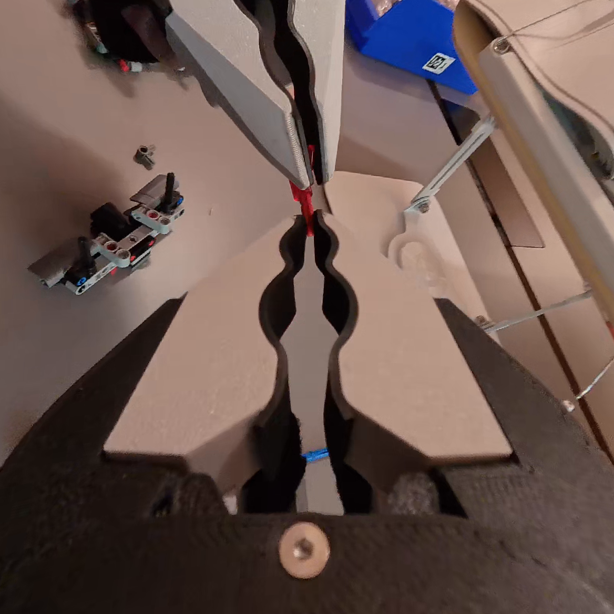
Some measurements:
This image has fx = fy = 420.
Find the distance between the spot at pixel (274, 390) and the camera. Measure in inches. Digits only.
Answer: 3.0
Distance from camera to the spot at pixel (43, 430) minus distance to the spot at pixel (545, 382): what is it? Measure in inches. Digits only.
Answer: -15.6
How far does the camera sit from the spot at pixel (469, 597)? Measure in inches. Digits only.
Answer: 2.0
